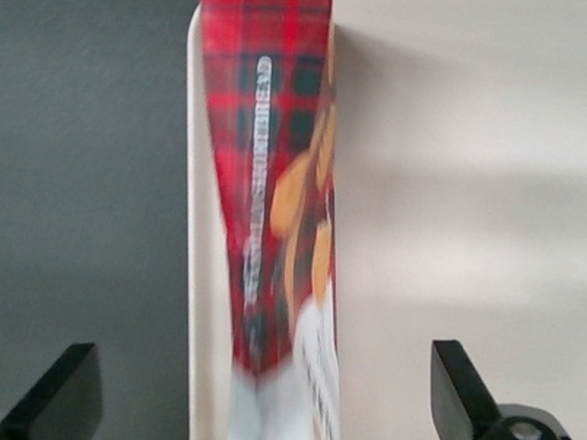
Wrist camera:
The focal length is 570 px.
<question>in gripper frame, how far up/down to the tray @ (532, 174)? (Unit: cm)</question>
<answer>2.8 cm up.</answer>
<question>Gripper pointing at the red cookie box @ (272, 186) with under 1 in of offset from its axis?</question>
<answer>No.</answer>
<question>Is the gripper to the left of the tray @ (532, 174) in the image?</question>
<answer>Yes.</answer>
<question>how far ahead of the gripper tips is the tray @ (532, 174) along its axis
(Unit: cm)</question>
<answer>12.0 cm.</answer>
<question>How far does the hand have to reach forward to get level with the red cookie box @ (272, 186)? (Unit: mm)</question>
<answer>19 mm.</answer>
